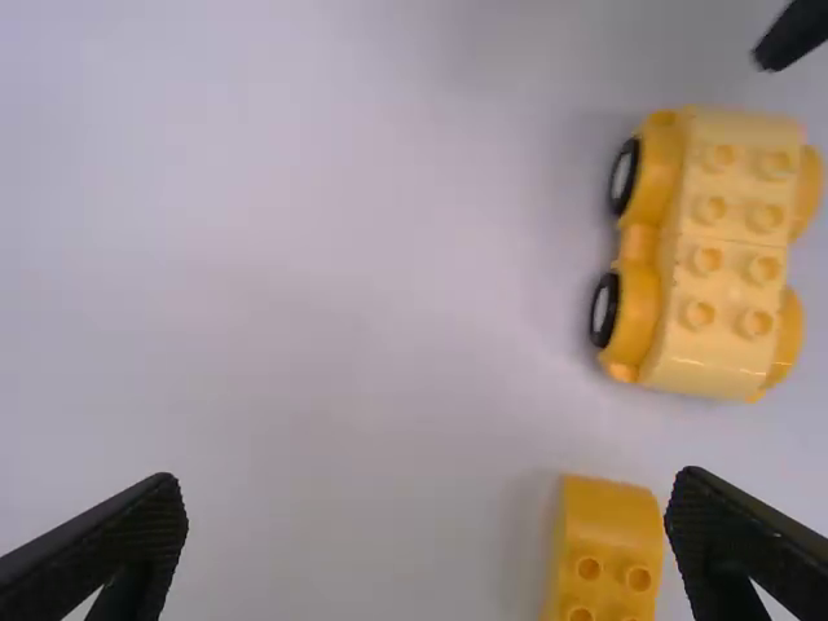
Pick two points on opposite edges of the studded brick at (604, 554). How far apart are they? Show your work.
Real span ≈ 3.5 cm
Edges: (551, 546), (663, 564)
Span in pixels = √((663 − 551)² + (564 − 546)²) = 113 px
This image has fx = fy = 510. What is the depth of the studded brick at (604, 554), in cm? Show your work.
Distance from the camera = focal length × real span / span in pixels = 510 × 3.5 / 113 = 15.8 cm
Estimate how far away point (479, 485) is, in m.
0.189
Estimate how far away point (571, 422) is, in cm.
18.8
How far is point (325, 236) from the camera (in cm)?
20.1
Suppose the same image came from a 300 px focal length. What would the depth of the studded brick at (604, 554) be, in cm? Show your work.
Distance from the camera = focal length × real span / span in pixels = 300 × 3.5 / 113 = 9.3 cm
